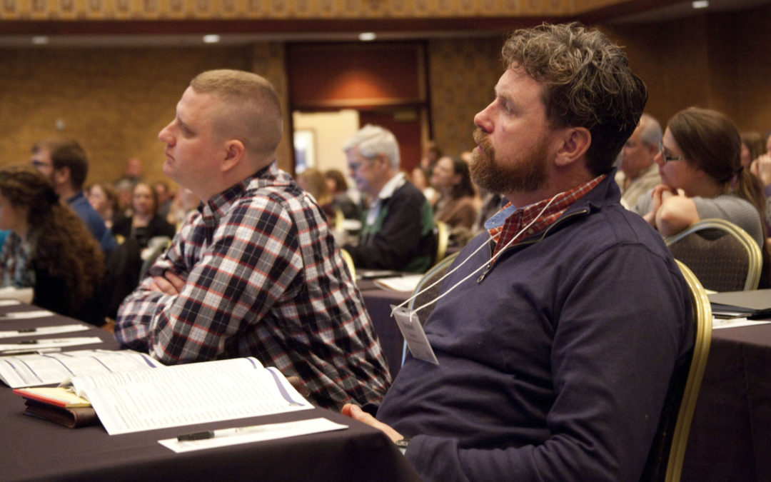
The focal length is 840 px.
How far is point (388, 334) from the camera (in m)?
3.051
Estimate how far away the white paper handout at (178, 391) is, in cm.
131.4
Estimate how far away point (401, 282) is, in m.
3.459
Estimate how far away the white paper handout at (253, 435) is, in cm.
113.3
